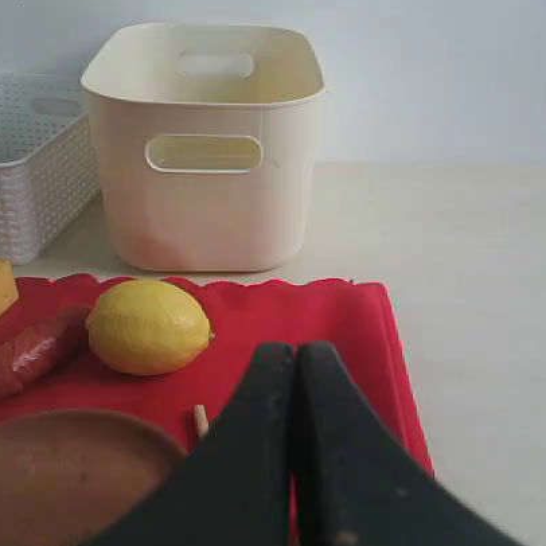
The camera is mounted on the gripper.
> Q: in the gripper frame, how should the end effector translate to align with the brown plate located at (38, 482) in inches? Leave out the unit. Count right and down as positive.
-4.9, +6.6
> Ignoring left-right and up-down, how far ahead of the fingers along the gripper's pointing direction is the brown plate located at (38, 482) in inches? Leave out the unit.
6.4
